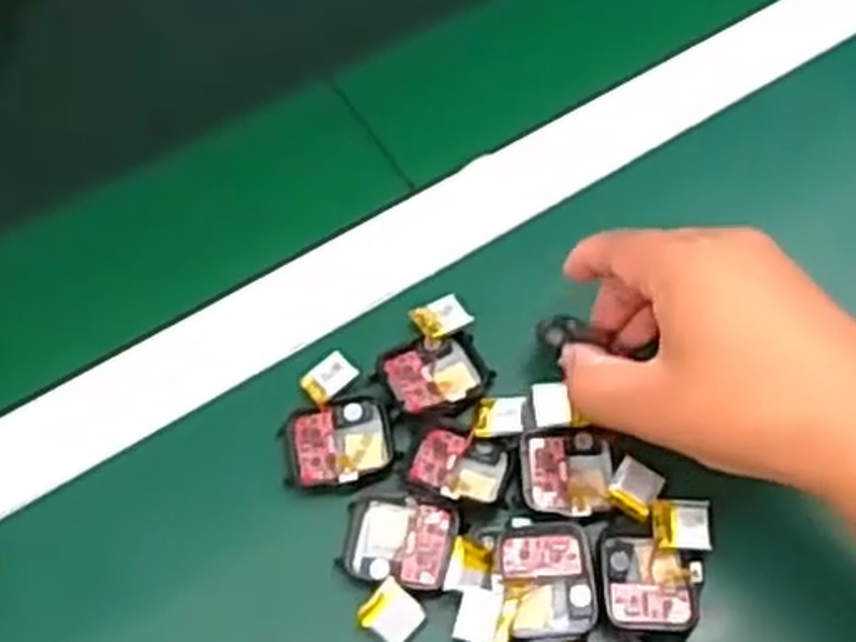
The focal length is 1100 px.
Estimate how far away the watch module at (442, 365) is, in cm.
47.5
